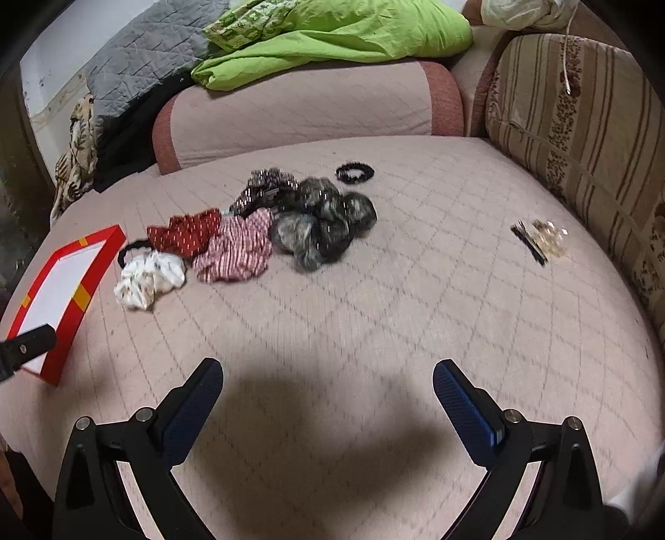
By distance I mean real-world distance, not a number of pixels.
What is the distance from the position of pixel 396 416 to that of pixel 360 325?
0.073m

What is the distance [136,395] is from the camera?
15.3 cm

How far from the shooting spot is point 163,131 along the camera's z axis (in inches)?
18.06

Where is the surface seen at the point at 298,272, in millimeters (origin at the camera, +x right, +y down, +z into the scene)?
(-27, -13, 230)

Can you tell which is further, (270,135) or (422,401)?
(270,135)

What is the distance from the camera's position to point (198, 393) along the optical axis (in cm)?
8.1

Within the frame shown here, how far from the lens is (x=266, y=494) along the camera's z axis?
0.365 ft

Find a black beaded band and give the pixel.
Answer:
(354, 172)

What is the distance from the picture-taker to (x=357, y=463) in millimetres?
122

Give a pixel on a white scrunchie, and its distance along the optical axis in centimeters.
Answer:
(147, 278), 20.5 centimeters

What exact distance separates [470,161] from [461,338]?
36.1 cm

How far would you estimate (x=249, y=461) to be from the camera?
0.126 meters

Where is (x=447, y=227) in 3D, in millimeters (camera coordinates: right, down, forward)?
(127, -64, 248)

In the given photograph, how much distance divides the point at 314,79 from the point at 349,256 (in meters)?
0.462

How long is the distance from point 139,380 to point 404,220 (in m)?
0.303

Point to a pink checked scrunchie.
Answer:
[237, 252]

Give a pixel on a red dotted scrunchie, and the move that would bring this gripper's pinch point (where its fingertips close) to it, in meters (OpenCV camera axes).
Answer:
(185, 234), offset (-0.152, -0.092, 0.106)

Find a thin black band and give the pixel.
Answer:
[127, 248]

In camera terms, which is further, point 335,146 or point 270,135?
point 270,135

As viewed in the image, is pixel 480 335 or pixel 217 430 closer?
pixel 217 430

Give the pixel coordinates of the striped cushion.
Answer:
(581, 136)

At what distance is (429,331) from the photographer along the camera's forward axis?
0.572ft

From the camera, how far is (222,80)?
1.249 ft
